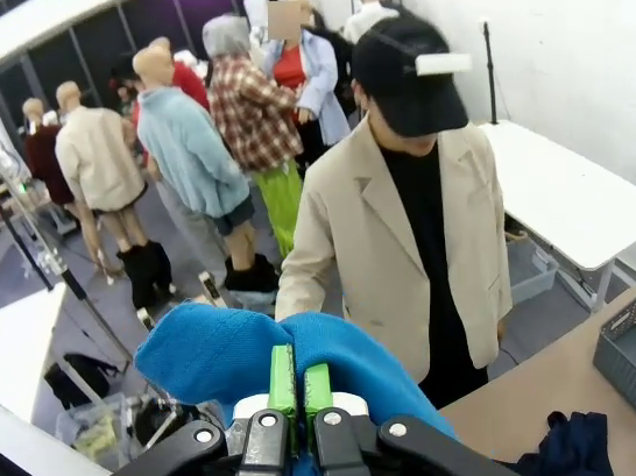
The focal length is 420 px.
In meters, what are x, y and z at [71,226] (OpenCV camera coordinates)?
(-2.953, -0.160, 4.485)

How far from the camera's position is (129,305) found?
3.09 metres

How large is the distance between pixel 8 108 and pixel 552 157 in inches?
273.46

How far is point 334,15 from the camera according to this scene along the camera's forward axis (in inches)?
183.79

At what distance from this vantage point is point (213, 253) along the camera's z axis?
2672 mm

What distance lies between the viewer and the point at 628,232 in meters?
1.21

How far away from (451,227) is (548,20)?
1.92 m

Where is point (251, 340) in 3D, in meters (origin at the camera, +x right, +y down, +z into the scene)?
(-0.023, 0.034, 0.138)

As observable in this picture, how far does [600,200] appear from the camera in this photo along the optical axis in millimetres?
1376

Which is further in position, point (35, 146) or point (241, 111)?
point (35, 146)

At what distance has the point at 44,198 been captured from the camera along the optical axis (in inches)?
155.20

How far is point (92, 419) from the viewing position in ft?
7.08

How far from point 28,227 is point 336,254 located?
5.05 meters

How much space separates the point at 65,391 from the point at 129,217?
1266mm

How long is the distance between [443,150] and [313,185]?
266mm

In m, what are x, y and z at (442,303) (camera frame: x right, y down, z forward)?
(0.286, 0.149, 0.938)

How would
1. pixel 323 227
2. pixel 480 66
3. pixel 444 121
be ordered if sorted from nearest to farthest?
pixel 444 121
pixel 323 227
pixel 480 66

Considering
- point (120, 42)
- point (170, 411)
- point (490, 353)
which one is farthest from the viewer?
point (120, 42)

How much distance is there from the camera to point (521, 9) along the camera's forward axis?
208.3 centimetres

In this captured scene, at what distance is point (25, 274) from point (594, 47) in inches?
221.11

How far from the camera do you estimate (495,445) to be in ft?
2.65

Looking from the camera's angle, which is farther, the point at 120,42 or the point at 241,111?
the point at 120,42

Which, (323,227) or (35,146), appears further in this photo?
(35,146)
